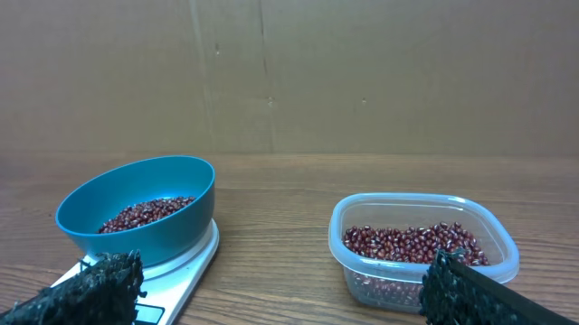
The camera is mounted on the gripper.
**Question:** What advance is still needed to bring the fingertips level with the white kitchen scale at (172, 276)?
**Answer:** 16.1 cm

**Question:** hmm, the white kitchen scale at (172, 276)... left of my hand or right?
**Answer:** left

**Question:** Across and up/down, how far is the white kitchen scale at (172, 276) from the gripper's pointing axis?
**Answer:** left by 12.4 cm, down by 17.2 cm

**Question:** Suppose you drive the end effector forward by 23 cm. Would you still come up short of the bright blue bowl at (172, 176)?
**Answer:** yes

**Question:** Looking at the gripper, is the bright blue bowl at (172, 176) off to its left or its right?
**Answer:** left

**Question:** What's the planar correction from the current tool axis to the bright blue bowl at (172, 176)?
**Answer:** left by 16.1 cm, down by 11.7 cm

